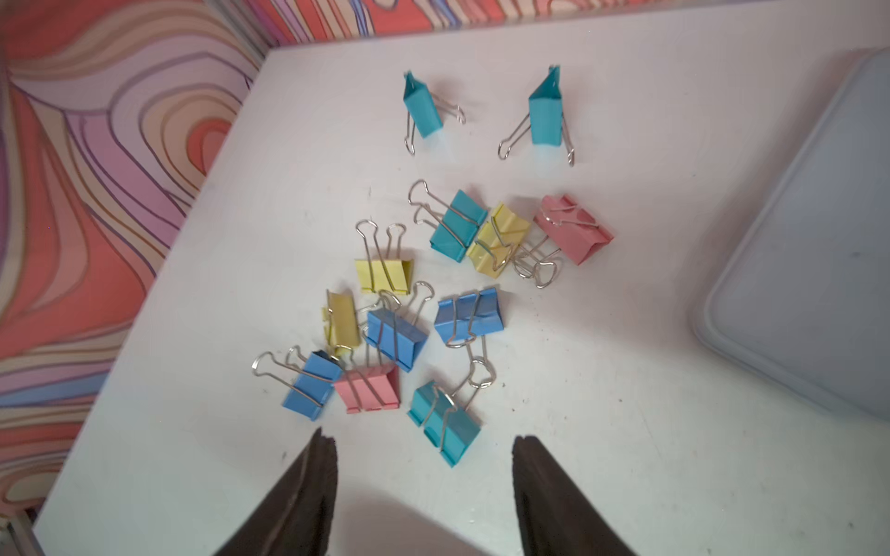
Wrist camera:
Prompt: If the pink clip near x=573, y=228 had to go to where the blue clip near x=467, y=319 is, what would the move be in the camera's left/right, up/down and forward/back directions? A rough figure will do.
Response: Left 3 in; down 3 in; forward 0 in.

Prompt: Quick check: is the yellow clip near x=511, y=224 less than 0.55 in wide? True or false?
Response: False.

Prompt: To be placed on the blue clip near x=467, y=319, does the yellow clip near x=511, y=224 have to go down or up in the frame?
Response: Down.

